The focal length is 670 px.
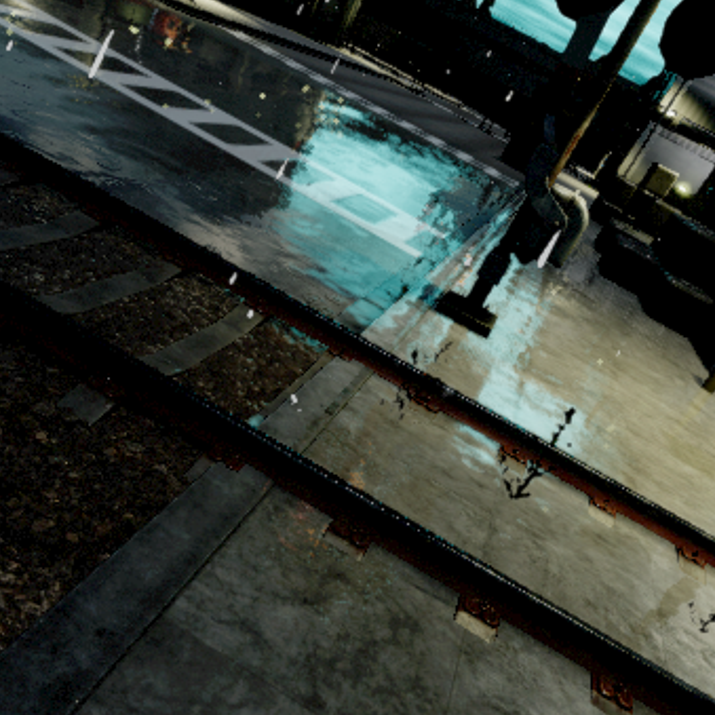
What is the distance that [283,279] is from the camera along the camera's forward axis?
741 centimetres

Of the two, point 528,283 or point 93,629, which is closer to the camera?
point 93,629

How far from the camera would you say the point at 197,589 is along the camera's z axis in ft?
9.24

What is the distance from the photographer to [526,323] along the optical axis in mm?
9308

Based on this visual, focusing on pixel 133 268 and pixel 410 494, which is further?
pixel 133 268

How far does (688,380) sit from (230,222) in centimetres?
746

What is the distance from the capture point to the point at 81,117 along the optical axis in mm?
9276

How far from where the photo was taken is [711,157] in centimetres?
4835

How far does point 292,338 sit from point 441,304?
9.01 ft

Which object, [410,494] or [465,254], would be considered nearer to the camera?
[410,494]

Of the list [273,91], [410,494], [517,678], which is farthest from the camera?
[273,91]

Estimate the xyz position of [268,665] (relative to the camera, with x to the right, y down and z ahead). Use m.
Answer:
(-0.37, 1.27, 2.63)

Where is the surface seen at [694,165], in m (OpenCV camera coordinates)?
(23.04, -12.80, 48.74)

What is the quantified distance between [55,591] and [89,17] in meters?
17.3

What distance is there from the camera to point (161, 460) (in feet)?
11.6

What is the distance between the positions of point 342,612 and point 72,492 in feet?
4.61

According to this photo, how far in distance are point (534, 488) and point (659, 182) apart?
83.5 ft

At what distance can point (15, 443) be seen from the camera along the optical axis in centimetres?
323

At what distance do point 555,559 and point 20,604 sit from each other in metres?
3.22

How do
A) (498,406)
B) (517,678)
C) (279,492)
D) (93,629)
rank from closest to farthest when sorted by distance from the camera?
1. (93,629)
2. (517,678)
3. (279,492)
4. (498,406)

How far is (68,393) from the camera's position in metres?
3.65

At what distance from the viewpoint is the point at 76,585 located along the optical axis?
101 inches

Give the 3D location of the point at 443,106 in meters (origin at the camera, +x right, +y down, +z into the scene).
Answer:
(7.66, -22.14, 64.03)
